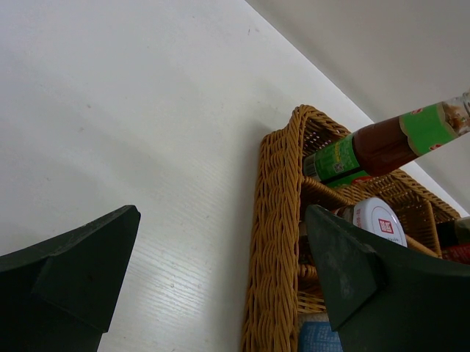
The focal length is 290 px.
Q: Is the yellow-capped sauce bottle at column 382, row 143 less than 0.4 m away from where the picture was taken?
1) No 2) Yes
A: 2) Yes
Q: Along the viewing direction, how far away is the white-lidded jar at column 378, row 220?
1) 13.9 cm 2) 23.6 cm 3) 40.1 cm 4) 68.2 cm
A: 2) 23.6 cm
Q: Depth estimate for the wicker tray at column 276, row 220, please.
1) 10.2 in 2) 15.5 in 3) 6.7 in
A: 1) 10.2 in
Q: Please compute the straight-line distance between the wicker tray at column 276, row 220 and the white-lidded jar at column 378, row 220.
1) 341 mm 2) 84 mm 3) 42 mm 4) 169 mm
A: 2) 84 mm
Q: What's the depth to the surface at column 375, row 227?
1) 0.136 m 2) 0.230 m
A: 2) 0.230 m
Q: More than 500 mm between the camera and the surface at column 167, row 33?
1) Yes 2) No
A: 2) No
